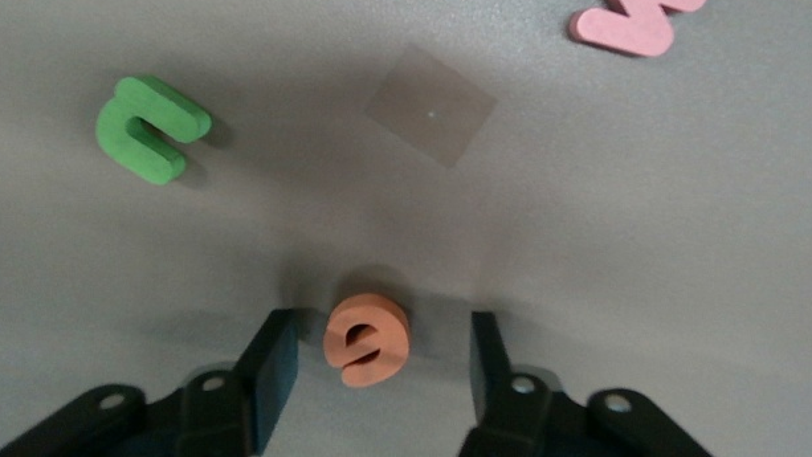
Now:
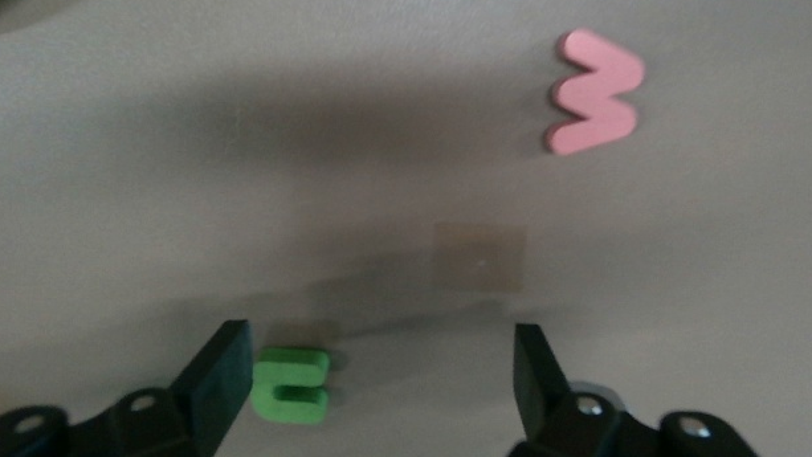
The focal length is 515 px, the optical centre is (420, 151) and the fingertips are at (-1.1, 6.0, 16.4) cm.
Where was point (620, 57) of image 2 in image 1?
out of view
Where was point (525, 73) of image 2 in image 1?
out of view
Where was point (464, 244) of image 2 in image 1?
[425, 82]
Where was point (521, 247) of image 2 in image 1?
[481, 120]
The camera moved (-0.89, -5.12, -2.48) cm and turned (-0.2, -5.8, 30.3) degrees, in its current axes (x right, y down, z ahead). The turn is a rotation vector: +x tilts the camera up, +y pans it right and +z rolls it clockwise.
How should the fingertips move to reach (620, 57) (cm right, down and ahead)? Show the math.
Match in image 1: out of view, so can't triangulate
Depth ≈ 14.7 cm
Right of the camera = (x − centre x) × depth ÷ focal length = (620 − 420) × 14.7 ÷ 515 = 5.7 cm
Down from the camera = (y − centre y) × depth ÷ focal length = (57 − 151) × 14.7 ÷ 515 = -2.7 cm
Offset = (right, down, depth) − fingertips = (5.7, -2.7, 14.7) − (-1.1, 6.0, 16.4) = (6.8, -8.7, -1.7) cm
Between the fingers? no
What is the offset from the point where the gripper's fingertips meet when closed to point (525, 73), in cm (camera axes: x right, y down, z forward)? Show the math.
Match in image 1: out of view, so can't triangulate
Depth ≈ 15.5 cm
Right of the camera = (x − centre x) × depth ÷ focal length = (525 − 420) × 15.5 ÷ 515 = 3.2 cm
Down from the camera = (y − centre y) × depth ÷ focal length = (73 − 151) × 15.5 ÷ 515 = -2.3 cm
Offset = (right, down, depth) − fingertips = (3.2, -2.3, 15.5) − (-1.1, 6.0, 16.4) = (4.3, -8.3, -0.9) cm
Between the fingers? no
